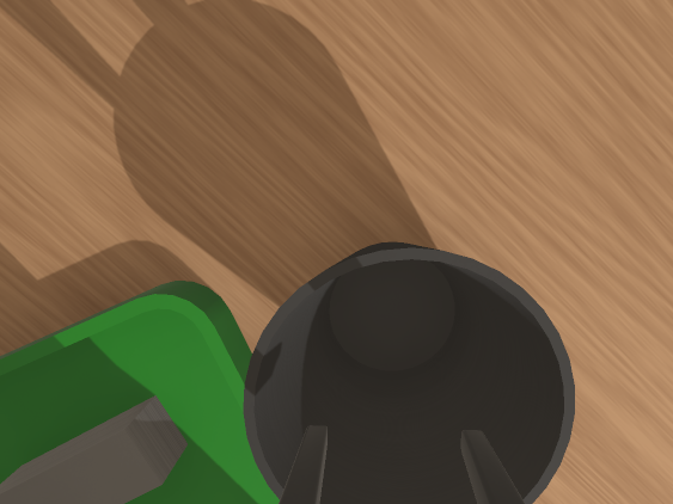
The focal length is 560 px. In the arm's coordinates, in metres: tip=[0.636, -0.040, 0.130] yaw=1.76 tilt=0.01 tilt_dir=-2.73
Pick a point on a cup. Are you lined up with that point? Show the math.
Cup: pixel (409, 394)
Going straight down, the gripper lands at: (383, 325)
Gap right in the picture ≈ 0.012 m
Gap up in the picture ≈ -0.024 m
Picture right, in the arm's axes = (cos(yaw), sin(yaw)) = (cos(1.76), sin(1.76)) = (-0.188, 0.982)
Picture up, in the arm's axes = (-sin(yaw), cos(yaw)) = (-0.982, -0.188)
Move = gap right × picture right + gap up × picture up = 0.012 × (-0.188, 0.982) + (-0.024) × (-0.982, -0.188) = (0.021, 0.016) m
New position = tip + move = (0.636, -0.040) + (0.021, 0.016) = (0.657, -0.024) m
Distance to move = √(0.021² + 0.016²) = 0.026 m
Lined up (within 0.02 m)? 0.026 ≥ 0.02, so no
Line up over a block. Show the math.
Block: pixel (84, 478)
Going straight down, the gripper lands at: (383, 325)
Gap right in the picture ≈ -0.126 m
Gap up in the picture ≈ -0.061 m
Picture right, in the arm's axes = (cos(yaw), sin(yaw)) = (cos(1.76), sin(1.76)) = (-0.188, 0.982)
Picture up, in the arm's axes = (-sin(yaw), cos(yaw)) = (-0.982, -0.188)
Move = gap right × picture right + gap up × picture up = -0.126 × (-0.188, 0.982) + (-0.061) × (-0.982, -0.188) = (0.084, -0.112) m
New position = tip + move = (0.636, -0.040) + (0.084, -0.112) = (0.720, -0.152) m
Distance to move = √(0.084² + (-0.112)²) = 0.140 m
Lined up before the move (within 0.02 m)? 0.140 ≥ 0.02, so no
